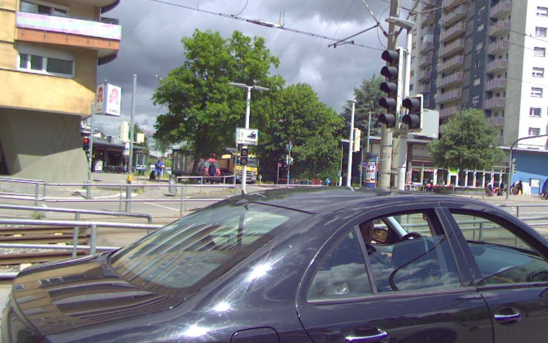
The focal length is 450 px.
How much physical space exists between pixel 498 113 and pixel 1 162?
65.1 meters

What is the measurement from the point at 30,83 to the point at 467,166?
52.5 m

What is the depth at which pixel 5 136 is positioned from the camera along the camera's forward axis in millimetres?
23854

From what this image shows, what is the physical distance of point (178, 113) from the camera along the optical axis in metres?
33.4

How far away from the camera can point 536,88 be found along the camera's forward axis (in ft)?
209

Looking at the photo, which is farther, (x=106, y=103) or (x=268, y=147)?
(x=268, y=147)

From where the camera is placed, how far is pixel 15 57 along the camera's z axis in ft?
74.9

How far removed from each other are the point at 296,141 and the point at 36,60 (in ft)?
135

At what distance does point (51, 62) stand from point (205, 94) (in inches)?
386

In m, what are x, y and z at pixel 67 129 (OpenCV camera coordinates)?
(-11.14, -2.20, 24.84)

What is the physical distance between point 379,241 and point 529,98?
7010 cm

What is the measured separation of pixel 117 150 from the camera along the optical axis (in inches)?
2196

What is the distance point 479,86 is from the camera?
70368 mm

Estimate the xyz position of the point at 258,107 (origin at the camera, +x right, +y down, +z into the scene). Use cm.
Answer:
(-116, -463, 3445)

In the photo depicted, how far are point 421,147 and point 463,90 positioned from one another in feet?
76.6

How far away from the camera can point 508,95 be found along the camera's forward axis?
6512 centimetres

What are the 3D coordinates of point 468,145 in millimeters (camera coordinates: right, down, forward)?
(20783, -2629, 47453)

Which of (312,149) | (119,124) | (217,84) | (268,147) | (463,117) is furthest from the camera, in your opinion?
(268,147)

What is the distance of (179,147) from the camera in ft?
109

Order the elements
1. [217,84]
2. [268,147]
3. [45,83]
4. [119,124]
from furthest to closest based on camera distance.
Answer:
[268,147] > [217,84] > [45,83] > [119,124]

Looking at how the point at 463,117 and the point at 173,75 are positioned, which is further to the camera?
the point at 463,117

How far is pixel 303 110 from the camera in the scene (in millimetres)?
63278

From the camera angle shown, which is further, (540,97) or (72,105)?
(540,97)
